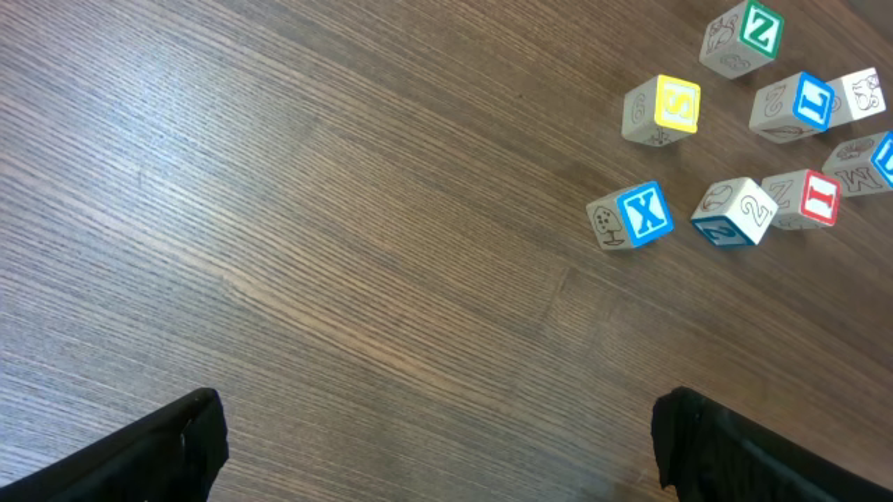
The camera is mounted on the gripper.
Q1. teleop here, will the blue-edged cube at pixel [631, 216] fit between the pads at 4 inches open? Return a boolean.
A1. True

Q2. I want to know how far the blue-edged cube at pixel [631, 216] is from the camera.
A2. Roughly 10 inches

